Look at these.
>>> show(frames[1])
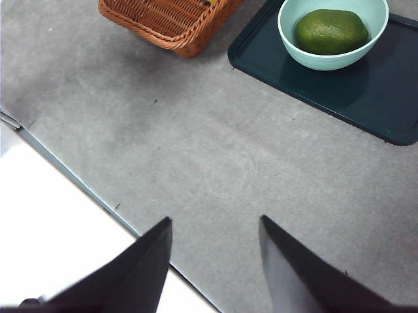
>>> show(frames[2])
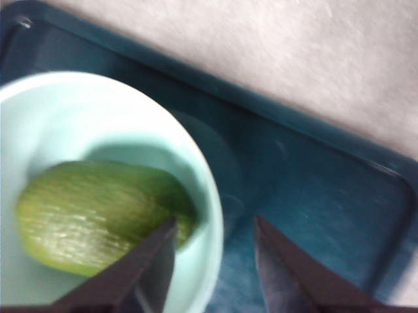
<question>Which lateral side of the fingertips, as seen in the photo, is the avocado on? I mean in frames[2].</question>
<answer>left</answer>
